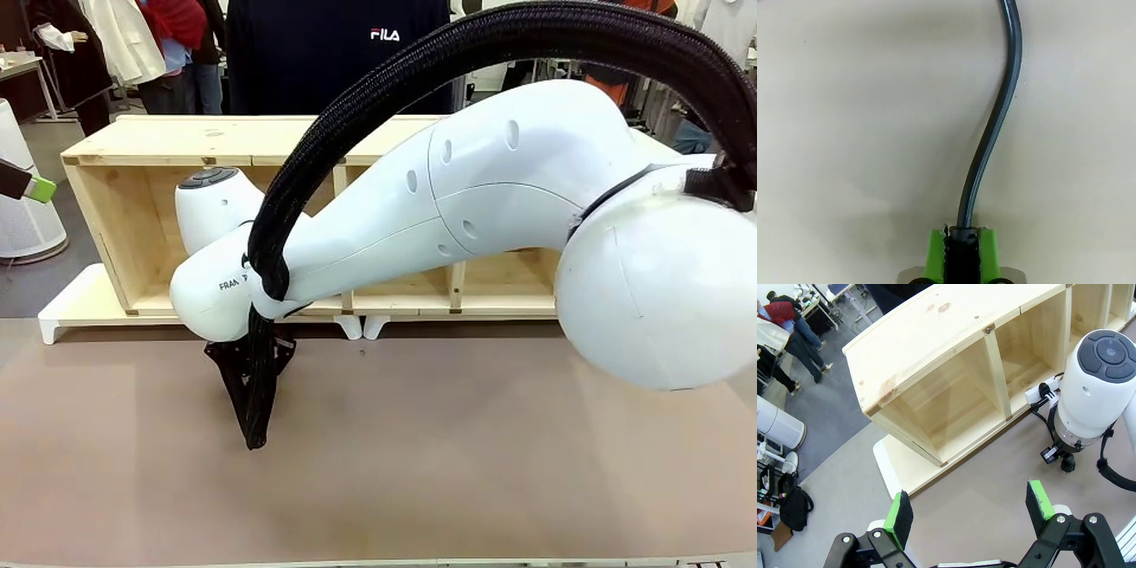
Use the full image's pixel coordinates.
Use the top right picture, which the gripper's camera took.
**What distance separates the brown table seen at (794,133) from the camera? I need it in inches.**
6.2

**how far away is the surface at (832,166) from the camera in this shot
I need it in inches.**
6.4

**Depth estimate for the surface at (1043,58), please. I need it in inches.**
5.6

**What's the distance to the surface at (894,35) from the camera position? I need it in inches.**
5.7

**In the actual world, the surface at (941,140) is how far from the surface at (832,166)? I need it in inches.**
2.3

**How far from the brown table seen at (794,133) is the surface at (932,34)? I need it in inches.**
3.4

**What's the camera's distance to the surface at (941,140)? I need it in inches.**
6.1

